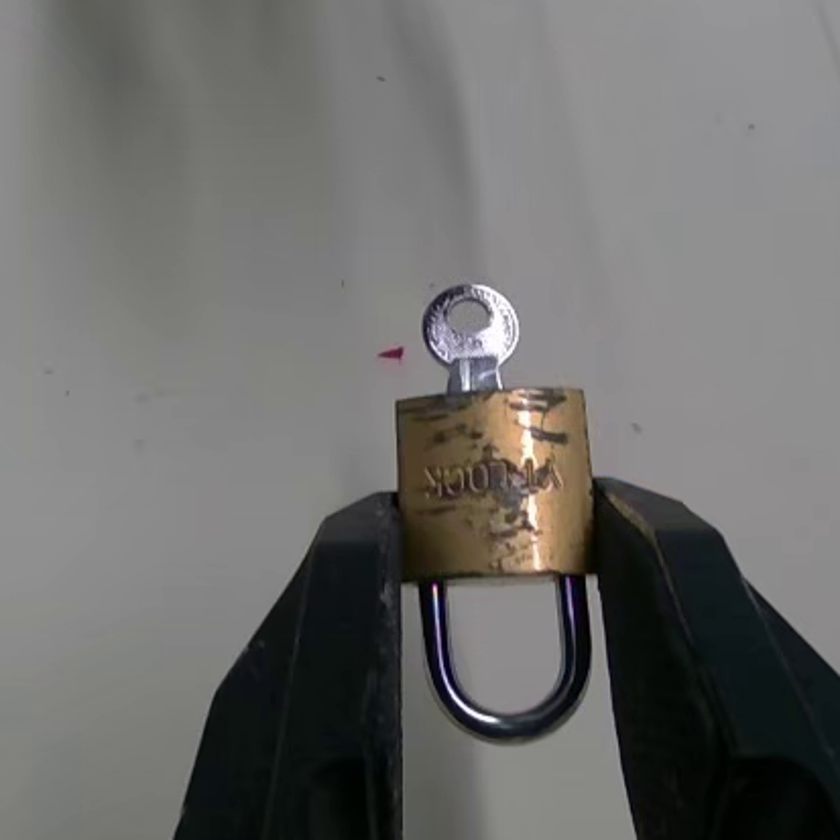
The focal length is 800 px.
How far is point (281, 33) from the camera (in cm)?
21.3
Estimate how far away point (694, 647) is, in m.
0.066
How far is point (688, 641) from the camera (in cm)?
6.7
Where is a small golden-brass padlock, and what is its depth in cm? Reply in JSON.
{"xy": [493, 464], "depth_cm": 9.2}
